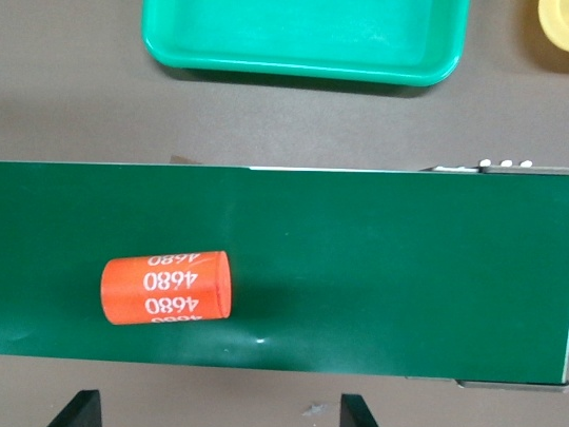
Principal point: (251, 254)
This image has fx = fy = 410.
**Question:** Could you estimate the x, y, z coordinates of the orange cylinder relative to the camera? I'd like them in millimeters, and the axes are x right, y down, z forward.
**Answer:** [-44, 21, 268]

